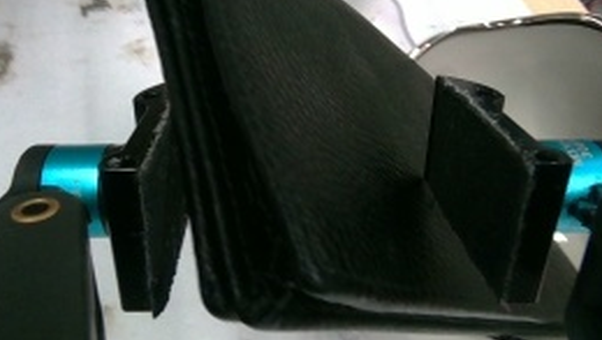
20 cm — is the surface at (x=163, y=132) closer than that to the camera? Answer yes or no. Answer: yes
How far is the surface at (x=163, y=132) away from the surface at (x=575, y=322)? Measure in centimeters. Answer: 7.5 cm
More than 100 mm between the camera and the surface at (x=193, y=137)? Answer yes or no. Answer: no
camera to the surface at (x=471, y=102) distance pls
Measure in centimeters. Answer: 9.8 cm
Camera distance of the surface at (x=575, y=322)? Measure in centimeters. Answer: 8.3 cm
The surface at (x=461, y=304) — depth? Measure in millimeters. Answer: 94 mm
